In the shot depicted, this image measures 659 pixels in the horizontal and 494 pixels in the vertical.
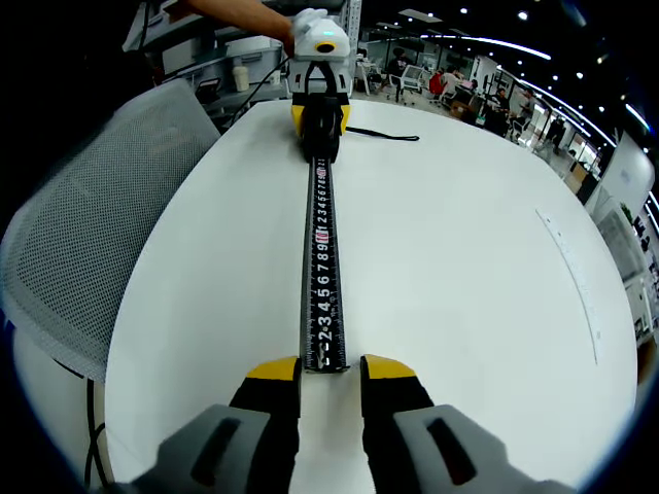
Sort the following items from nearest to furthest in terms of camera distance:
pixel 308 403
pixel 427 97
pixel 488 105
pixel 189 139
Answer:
pixel 308 403, pixel 189 139, pixel 488 105, pixel 427 97

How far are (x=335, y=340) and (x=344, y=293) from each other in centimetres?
4.5

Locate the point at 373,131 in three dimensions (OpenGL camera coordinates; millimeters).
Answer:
(69, 214, -330)

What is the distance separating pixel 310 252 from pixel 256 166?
172mm

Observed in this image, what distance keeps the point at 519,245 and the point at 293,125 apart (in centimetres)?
41.9

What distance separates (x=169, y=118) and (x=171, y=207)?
0.558 feet

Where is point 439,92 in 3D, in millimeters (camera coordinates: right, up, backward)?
(2379, 3653, -3436)

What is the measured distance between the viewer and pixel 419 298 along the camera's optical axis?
15.9 centimetres

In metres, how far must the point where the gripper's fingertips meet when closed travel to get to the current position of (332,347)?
0.01

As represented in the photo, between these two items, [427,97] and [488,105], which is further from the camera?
[427,97]

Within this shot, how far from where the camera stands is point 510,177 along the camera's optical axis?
12.74 inches

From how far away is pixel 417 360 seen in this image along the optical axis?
130mm

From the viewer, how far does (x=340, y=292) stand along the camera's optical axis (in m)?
0.14

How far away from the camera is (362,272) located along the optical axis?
171 mm

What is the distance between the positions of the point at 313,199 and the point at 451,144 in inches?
14.22

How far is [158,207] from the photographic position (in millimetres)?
221

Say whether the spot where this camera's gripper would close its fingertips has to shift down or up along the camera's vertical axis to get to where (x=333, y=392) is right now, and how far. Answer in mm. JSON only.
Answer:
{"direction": "down", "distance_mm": 24}

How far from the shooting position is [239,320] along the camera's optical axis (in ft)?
0.46

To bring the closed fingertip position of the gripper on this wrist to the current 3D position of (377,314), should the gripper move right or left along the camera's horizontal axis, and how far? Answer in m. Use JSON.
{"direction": "right", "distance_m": 0.028}

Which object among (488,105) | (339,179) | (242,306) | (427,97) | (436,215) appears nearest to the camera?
(242,306)

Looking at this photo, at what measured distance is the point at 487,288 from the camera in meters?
0.17

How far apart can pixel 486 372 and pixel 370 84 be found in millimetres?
4897

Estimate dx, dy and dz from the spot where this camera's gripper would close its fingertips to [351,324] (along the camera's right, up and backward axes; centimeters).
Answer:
(0.9, 1.3, -2.0)

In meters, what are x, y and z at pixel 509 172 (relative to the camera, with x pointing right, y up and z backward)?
(0.392, 0.183, -0.341)

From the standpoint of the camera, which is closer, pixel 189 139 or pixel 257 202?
pixel 257 202

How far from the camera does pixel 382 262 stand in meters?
0.18
